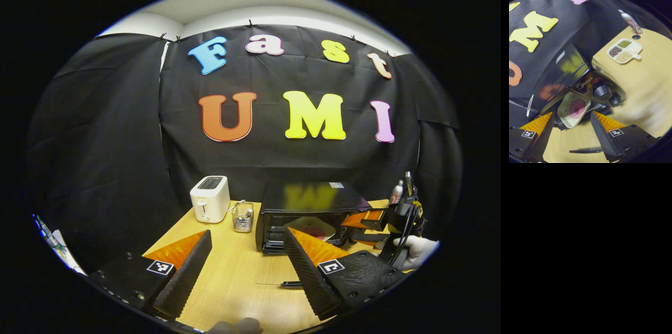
Work out whether the point at 510,79 or the point at 626,70 is the more distant one.
The point at 510,79.
Between the point at 556,45 and the point at 572,139, which is further from where the shot was taken?
The point at 556,45.
From the camera, how far is the point at 628,63? Use millimetres.
Roughly 290 millimetres.
